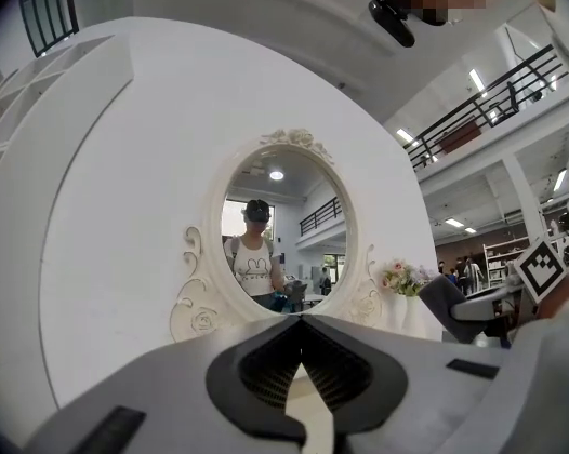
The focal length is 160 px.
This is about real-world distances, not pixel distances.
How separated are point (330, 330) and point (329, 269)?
48.7cm

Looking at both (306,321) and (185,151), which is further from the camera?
(185,151)

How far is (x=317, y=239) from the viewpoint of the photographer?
570mm

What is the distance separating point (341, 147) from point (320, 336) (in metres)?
0.836

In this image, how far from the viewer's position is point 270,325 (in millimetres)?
92

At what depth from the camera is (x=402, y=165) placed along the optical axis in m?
0.991

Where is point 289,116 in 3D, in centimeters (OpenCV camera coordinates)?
(1.5, -51.1, 67.1)

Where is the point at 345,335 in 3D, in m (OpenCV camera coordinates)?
(0.031, 0.057, 0.072)

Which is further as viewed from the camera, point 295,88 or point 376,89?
point 376,89

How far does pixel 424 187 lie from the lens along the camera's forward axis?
2.516 m

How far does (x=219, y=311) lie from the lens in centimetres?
35.9

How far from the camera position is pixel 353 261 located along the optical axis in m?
0.544

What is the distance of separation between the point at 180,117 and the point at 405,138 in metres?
5.993

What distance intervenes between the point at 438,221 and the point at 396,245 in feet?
16.413

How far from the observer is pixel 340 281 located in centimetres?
52.6

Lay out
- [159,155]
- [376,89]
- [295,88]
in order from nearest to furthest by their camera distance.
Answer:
[159,155]
[295,88]
[376,89]

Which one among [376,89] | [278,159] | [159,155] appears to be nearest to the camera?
[159,155]

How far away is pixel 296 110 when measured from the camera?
0.708 m

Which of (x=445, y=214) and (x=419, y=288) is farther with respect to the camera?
(x=445, y=214)

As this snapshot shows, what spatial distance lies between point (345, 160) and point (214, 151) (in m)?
0.560

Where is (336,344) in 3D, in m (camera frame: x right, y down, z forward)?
(0.025, 0.057, 0.066)

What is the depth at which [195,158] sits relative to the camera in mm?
478

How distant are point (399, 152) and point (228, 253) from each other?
4.581 ft
